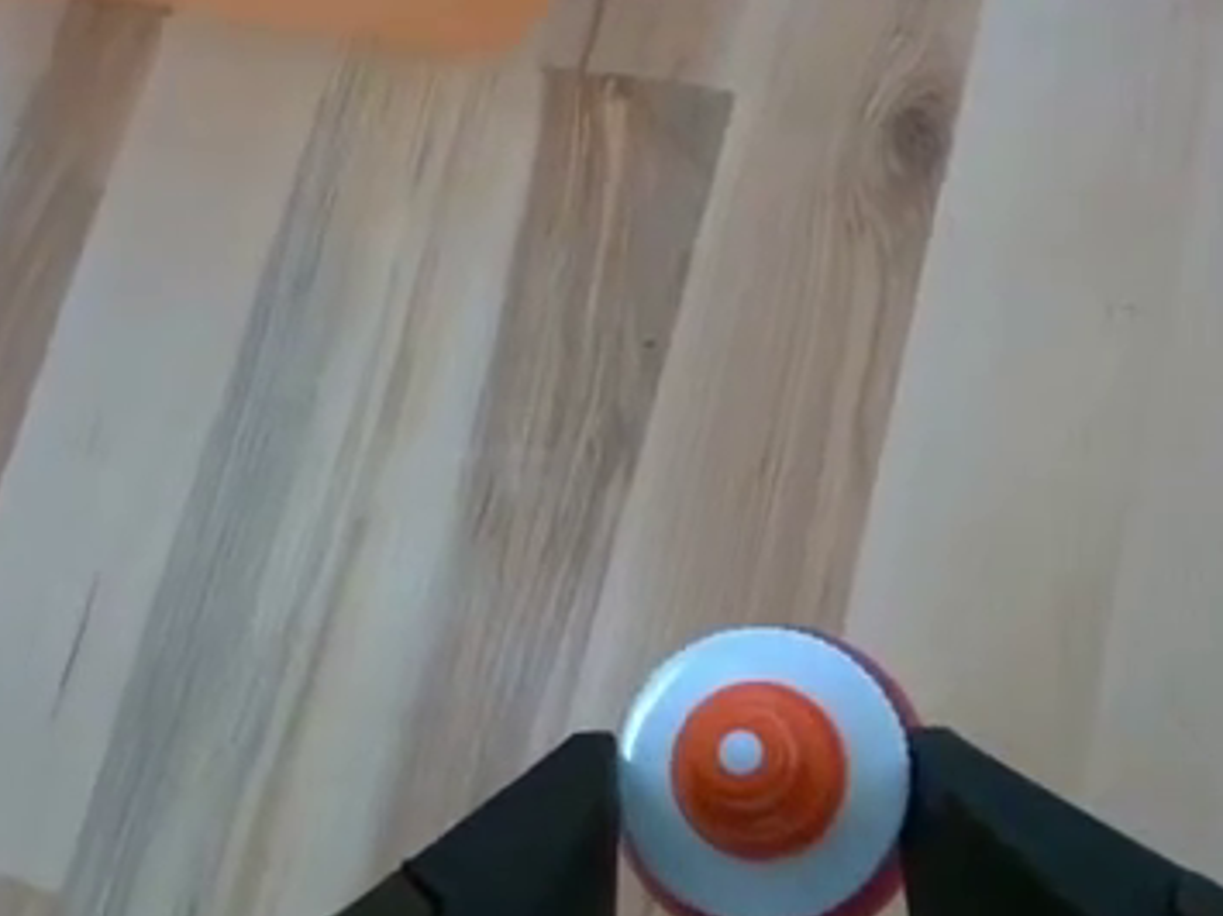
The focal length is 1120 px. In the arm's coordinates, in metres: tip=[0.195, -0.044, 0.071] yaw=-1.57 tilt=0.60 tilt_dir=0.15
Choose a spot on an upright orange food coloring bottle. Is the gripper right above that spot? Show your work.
Upright orange food coloring bottle: pixel (756, 790)
Where the gripper would land: (768, 788)
Offset right in the picture: about -0.001 m
Offset up in the picture: about -0.001 m
Picture right, in the arm's axes = (cos(yaw), sin(yaw)) = (cos(-1.57), sin(-1.57)) = (0.001, -1.000)
Picture up, in the arm's axes = (-sin(yaw), cos(yaw)) = (1.000, 0.001)
Move = offset right * picture right + offset up * picture up = -0.001 * (0.001, -1.000) + (-0.001) * (1.000, 0.001) = (-0.001, 0.001) m
Goal = tip + move = (0.195, -0.044) + (-0.001, 0.001) = (0.194, -0.043) m
Length of the move = sqrt((-0.001)^2 + 0.001^2) = 0.001 m
Lined up (within 0.02 m)? 0.001 < 0.02, so yes
